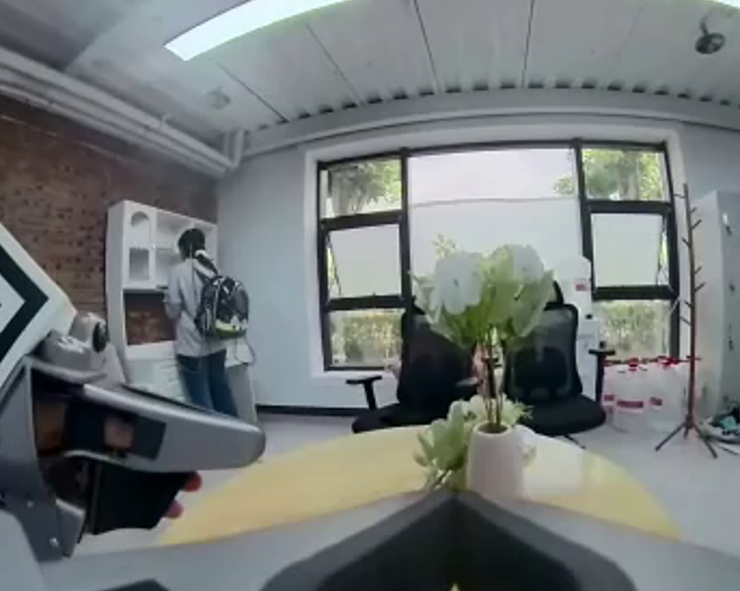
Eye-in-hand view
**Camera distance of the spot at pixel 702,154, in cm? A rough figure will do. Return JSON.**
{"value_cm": 187}

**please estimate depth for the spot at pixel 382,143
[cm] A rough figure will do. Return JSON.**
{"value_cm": 304}

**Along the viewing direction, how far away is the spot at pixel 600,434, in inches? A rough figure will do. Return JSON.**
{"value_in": 68}

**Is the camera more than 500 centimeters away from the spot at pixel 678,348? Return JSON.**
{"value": false}

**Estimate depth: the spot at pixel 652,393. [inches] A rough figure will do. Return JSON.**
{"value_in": 65}

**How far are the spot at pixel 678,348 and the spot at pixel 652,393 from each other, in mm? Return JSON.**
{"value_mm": 962}

